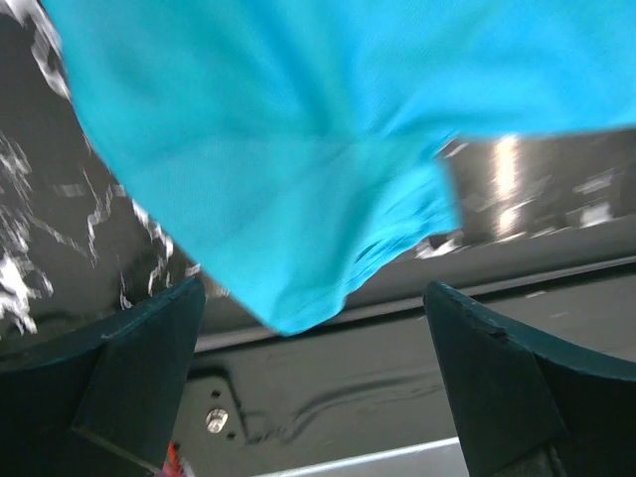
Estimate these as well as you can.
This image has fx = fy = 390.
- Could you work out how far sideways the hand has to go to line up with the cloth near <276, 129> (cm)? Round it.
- 2 centimetres left, approximately.
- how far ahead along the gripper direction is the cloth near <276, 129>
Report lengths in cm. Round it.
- Estimated 10 centimetres.
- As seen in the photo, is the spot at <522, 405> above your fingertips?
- No.
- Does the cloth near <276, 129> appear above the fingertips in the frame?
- Yes.
